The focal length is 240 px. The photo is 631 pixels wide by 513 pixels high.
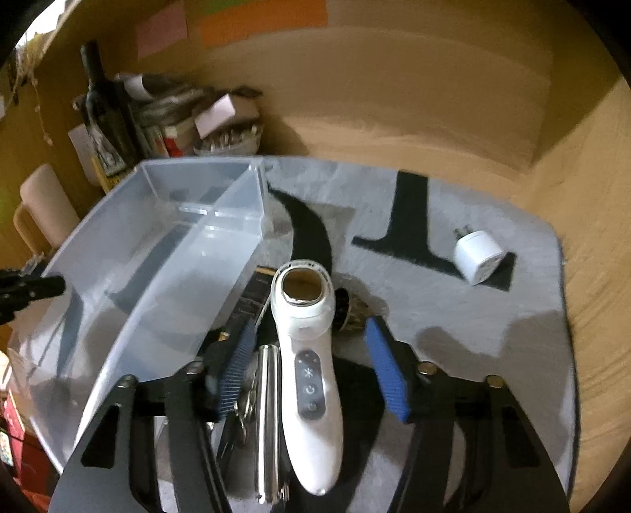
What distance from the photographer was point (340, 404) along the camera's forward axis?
0.123 metres

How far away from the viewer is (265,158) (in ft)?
1.040

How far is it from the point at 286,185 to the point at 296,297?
17.5cm

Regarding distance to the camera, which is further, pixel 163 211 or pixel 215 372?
pixel 163 211

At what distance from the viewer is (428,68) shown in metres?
0.210

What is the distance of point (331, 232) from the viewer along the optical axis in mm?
229

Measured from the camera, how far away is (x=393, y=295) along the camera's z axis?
182mm

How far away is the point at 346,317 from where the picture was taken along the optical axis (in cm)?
14.8

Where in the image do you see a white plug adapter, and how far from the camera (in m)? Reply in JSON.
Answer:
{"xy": [477, 257], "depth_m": 0.160}

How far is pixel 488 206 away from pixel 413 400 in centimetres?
26.4

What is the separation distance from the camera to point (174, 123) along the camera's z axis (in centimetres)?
27.1

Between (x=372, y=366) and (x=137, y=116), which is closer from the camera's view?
(x=372, y=366)

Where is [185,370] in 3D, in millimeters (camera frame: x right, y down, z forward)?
(-43, 38, 71)

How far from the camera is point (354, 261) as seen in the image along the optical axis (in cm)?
20.6

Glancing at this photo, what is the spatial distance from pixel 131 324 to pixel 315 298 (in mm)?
106

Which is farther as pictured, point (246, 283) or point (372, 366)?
point (246, 283)

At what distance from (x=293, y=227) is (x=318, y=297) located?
0.106 metres

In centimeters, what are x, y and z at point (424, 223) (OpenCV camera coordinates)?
(11.9, -4.1, 23.1)
